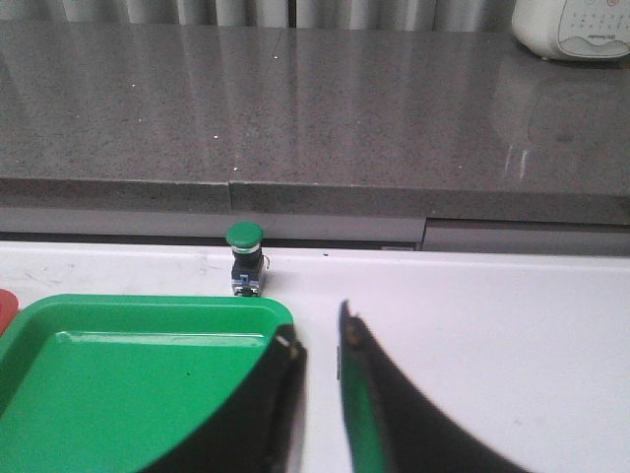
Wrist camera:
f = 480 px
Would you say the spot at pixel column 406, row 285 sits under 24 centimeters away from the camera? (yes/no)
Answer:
No.
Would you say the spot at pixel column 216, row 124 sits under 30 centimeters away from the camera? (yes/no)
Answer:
No.
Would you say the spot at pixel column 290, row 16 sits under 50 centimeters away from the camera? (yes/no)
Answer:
No.
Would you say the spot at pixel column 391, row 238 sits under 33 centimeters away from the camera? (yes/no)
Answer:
No.
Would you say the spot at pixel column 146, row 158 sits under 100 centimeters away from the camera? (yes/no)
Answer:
Yes.
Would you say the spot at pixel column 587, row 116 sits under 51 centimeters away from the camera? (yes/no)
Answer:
No.
